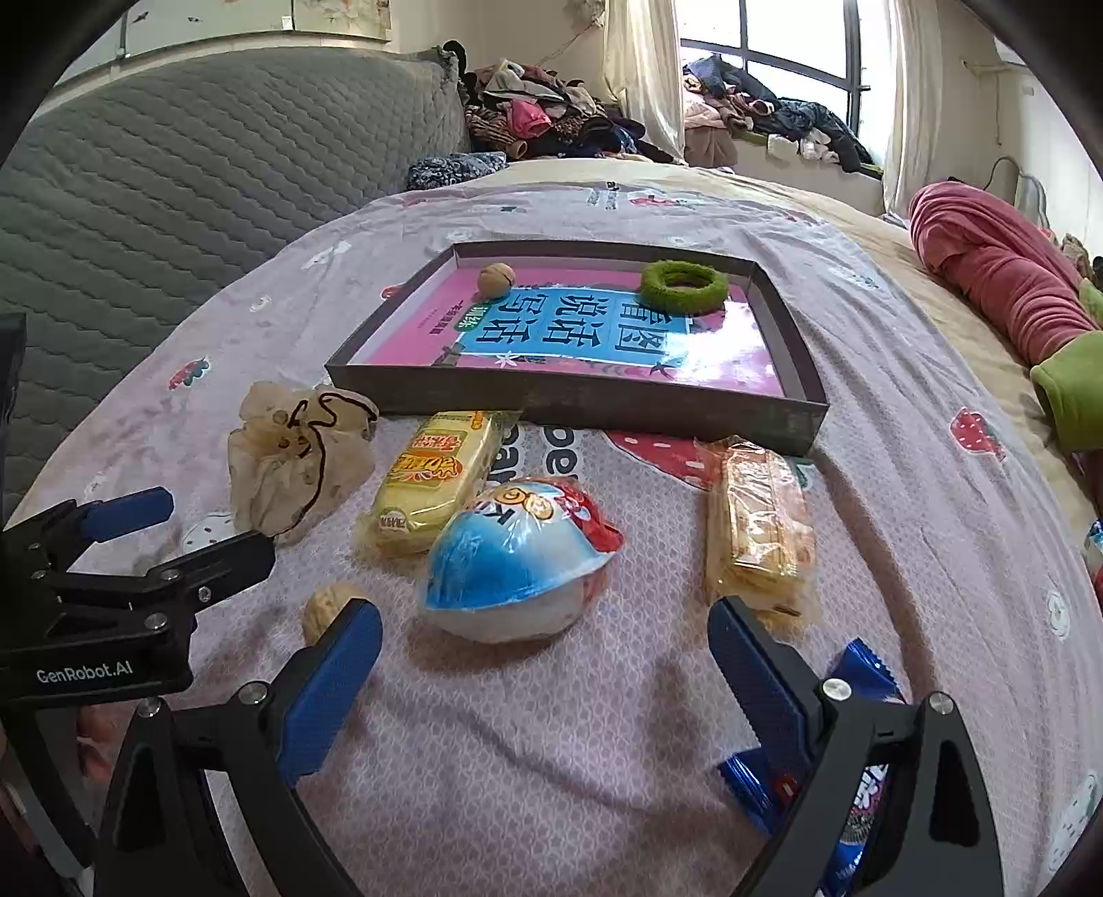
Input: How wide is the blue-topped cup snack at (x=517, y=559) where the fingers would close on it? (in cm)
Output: about 6.2 cm
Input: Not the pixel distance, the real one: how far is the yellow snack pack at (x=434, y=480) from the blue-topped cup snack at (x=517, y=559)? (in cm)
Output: about 7.4 cm
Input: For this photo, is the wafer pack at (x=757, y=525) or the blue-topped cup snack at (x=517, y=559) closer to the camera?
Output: the blue-topped cup snack
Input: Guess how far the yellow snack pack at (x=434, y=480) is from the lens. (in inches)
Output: about 6.8 in
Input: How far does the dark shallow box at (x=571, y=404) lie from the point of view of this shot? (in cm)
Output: about 22.4 cm
